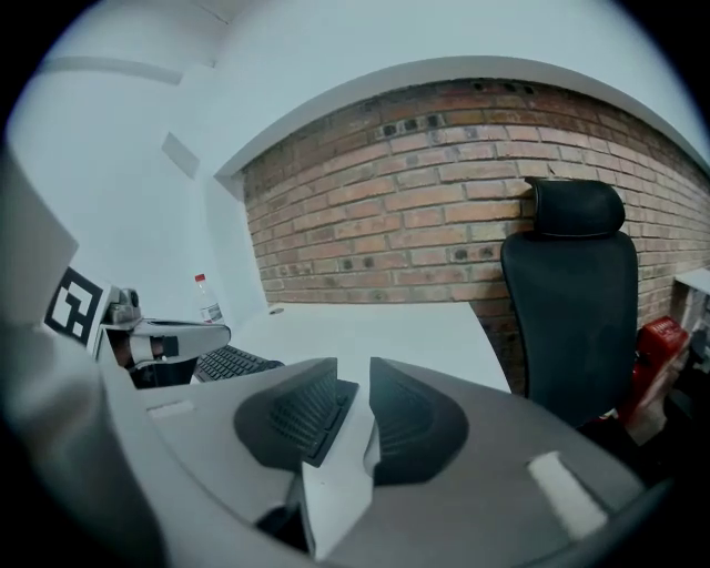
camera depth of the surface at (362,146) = 0.457 m
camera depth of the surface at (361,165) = 0.478 m
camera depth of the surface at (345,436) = 0.170 m
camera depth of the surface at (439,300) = 0.497 m
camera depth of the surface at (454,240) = 0.438 m
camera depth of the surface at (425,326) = 0.394 m
